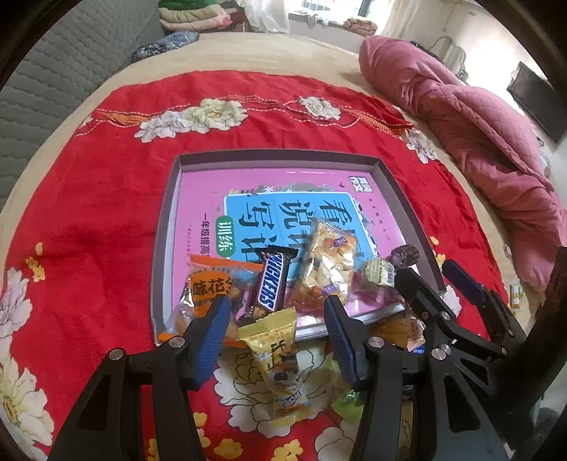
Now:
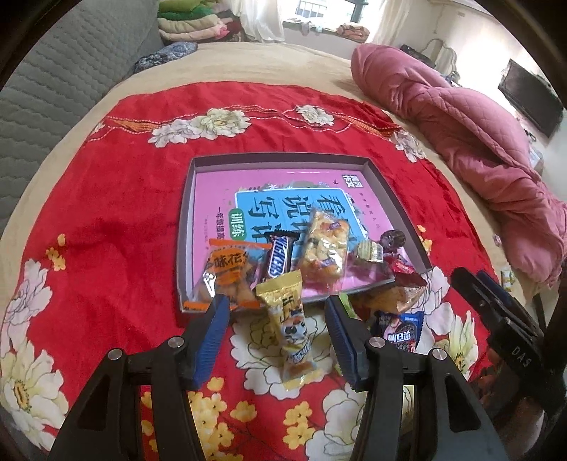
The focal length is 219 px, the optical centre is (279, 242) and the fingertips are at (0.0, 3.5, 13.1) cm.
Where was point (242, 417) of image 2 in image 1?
[227, 454]
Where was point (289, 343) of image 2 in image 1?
[279, 389]
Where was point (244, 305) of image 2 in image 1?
[227, 343]
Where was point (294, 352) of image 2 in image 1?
[284, 397]
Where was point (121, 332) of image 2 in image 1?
[96, 357]
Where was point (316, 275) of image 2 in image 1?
[315, 303]
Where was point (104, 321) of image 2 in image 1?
[80, 343]
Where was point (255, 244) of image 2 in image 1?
[244, 264]
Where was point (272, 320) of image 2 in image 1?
[259, 364]
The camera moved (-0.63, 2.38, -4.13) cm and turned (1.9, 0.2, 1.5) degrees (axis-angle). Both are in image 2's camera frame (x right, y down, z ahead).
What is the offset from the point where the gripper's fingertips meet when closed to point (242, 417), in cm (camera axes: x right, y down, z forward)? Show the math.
Match in image 1: (227, 454)
Lens distortion: too large to triangulate
Estimated depth ≈ 14.9 cm
Right of the camera ≈ -3.3 cm
Down from the camera ≈ 15.7 cm
Offset = (right, down, depth) - fingertips = (-3.3, 15.7, 14.9) - (0.0, 3.5, 13.1) = (-3.3, 12.2, 1.8) cm
Between the fingers? no
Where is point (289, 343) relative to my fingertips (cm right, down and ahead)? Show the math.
Match in image 1: (279, 389)
Lens distortion: too large to triangulate
Estimated depth ≈ 16.7 cm
Right of the camera ≈ 0.8 cm
Down from the camera ≈ 8.3 cm
Offset = (right, down, depth) - fingertips = (0.8, 8.3, 16.7) - (0.0, 3.5, 13.1) = (0.8, 4.8, 3.6) cm
Between the fingers? no
